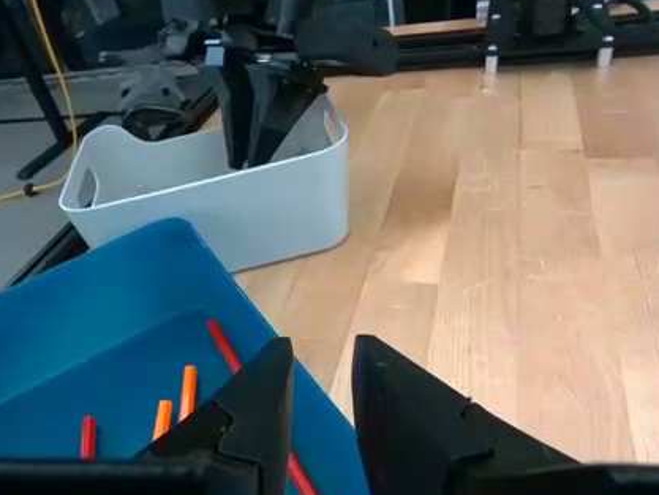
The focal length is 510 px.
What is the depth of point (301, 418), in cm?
23.4
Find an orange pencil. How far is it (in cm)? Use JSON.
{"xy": [190, 386], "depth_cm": 28.7}
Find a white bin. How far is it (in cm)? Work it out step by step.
Position in the image: (264, 211)
Endpoints: (66, 212), (346, 175)
Apparent size = √((346 - 66)² + (212 - 175)²) = 282 px
Real size ≈ 18.0 cm
Distance = focal length × real size / apparent size = 510 × 18.0 / 282 = 32.6 cm
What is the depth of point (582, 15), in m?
0.533
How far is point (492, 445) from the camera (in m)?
0.061
